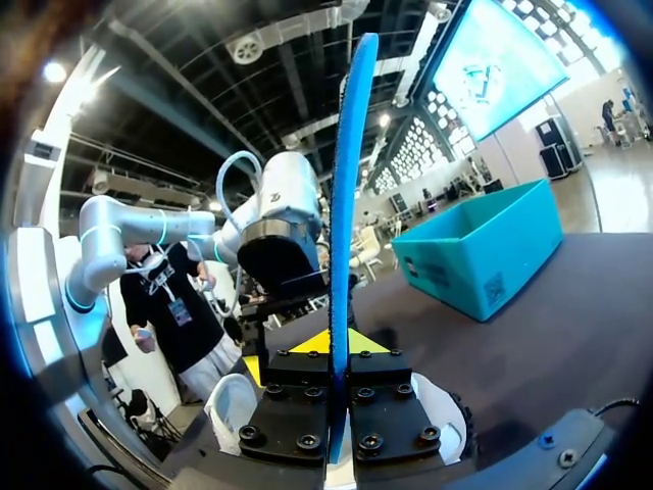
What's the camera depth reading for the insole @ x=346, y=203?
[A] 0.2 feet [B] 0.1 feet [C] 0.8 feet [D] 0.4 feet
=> A
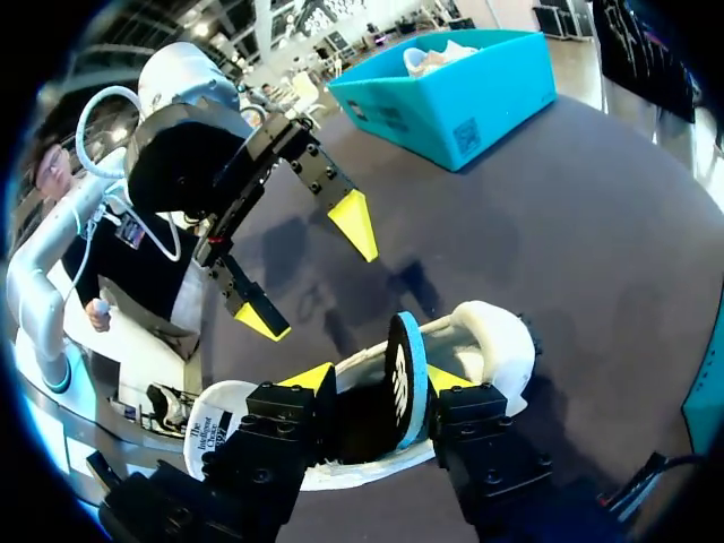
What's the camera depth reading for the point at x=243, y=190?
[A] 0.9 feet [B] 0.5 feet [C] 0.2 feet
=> B
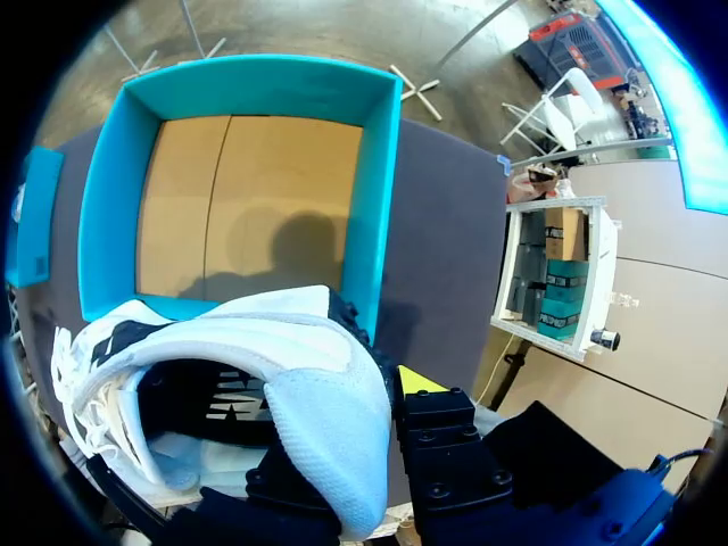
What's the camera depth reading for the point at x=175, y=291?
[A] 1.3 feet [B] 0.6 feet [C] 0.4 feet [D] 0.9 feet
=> D
